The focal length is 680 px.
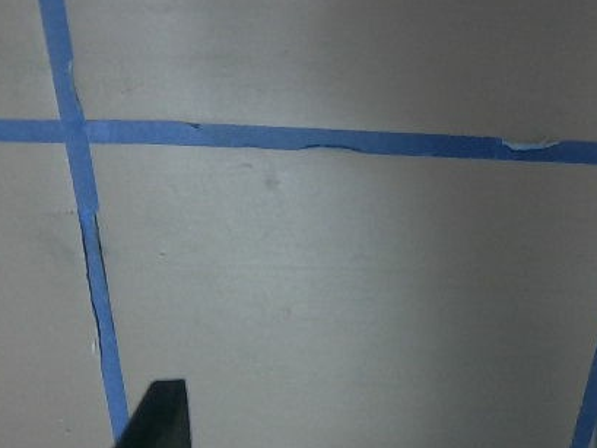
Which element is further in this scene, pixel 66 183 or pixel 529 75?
pixel 66 183

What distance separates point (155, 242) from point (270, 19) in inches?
4.46

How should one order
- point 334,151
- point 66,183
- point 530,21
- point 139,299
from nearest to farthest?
point 530,21, point 334,151, point 66,183, point 139,299

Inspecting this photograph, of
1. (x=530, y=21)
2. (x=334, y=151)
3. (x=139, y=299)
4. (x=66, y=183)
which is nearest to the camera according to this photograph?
(x=530, y=21)

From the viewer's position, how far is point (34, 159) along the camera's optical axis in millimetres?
297

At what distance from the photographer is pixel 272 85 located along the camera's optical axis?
270 mm

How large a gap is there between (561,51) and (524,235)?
79mm

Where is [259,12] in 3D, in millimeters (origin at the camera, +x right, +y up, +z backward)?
(-15, 79, -258)

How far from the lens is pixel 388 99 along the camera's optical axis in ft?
0.88

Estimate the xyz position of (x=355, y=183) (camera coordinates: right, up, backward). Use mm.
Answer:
(24, 17, -286)

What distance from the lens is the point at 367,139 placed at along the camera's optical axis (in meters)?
0.28

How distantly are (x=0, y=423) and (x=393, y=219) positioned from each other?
24.1 cm

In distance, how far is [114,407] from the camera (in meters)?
0.36

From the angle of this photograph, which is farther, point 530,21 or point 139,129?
point 139,129

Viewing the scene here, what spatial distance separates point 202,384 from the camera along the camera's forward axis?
13.62 inches

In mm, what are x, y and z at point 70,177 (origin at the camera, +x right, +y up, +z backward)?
(-97, 20, -299)

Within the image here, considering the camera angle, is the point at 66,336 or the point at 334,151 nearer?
the point at 334,151

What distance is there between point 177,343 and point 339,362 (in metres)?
0.08

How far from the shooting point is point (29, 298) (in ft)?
1.09

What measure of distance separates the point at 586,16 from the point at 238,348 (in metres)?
0.21

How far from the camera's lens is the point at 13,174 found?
301mm

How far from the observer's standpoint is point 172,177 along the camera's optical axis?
294mm

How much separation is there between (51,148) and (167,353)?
0.11m
